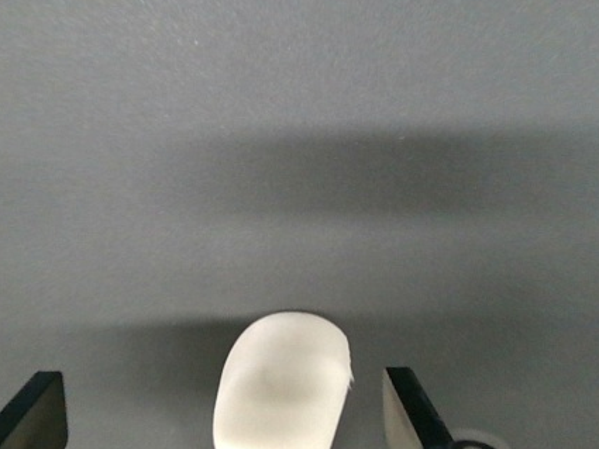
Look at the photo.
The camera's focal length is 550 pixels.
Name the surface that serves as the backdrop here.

A plain grey surface

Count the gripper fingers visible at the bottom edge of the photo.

There are two gripper fingers visible.

Could you check if pixel (269, 217) is closer to the camera than 0.1 m? Answer yes or no.

no

Please tell me the depth of the point at (283, 407) as seen from the camera. (in m)

0.188

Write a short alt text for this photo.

A smooth, pale, rounded object sits between two dark-tipped gripper fingers against a plain grey surface.

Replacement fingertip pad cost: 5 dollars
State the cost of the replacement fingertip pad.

The replacement fingertip pad costs 5 dollars.

